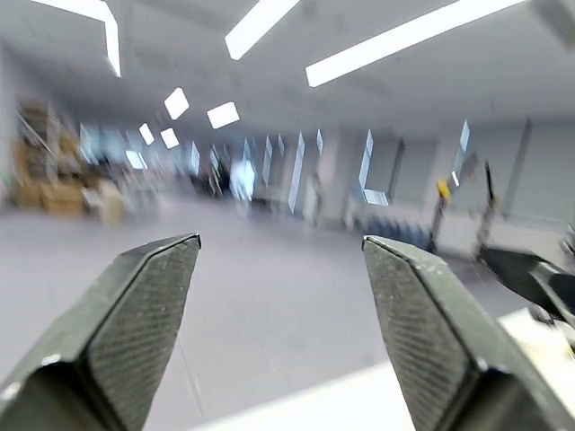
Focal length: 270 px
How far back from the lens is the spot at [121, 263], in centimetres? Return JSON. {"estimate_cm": 6.9}
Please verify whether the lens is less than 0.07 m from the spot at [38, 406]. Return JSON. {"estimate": true}
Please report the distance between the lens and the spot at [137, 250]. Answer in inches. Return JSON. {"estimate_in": 2.9}
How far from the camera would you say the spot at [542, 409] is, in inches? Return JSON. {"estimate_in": 1.6}
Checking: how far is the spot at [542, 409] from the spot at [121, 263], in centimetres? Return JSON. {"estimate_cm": 8.7}
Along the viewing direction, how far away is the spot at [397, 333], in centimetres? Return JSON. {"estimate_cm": 7.2}
